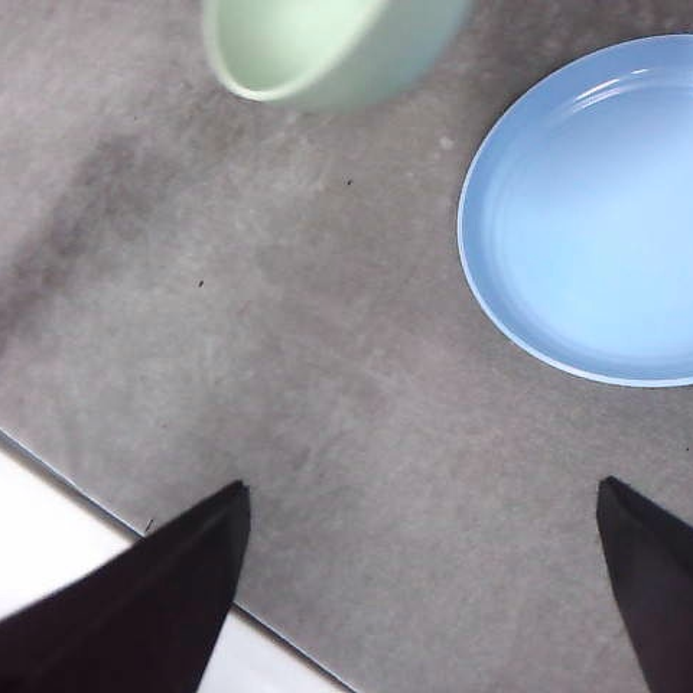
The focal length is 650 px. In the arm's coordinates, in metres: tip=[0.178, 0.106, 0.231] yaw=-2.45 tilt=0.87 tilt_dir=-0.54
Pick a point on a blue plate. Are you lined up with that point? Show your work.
Blue plate: at (666, 205)
Going straight down, the gripper lands at: (589, 589)
Gap right in the image: about 0.060 m
Gap up in the image: about 0.189 m
Image right, in the arm's axes = (cos(yaw), sin(yaw)) = (cos(-2.45), sin(-2.45)) = (-0.770, -0.638)
Image up, in the arm's axes = (-sin(yaw), cos(yaw)) = (0.638, -0.770)
Move = gap right * image right + gap up * image up = 0.060 * (-0.770, -0.638) + 0.189 * (0.638, -0.770) = (0.074, -0.184) m
Goal = tip + move = (0.178, 0.106) + (0.074, -0.184) = (0.252, -0.078) m
Distance to move = sqrt(0.074^2 + (-0.184)^2) = 0.198 m
Lined up (within 0.02 m)? 0.198 >= 0.02, so no
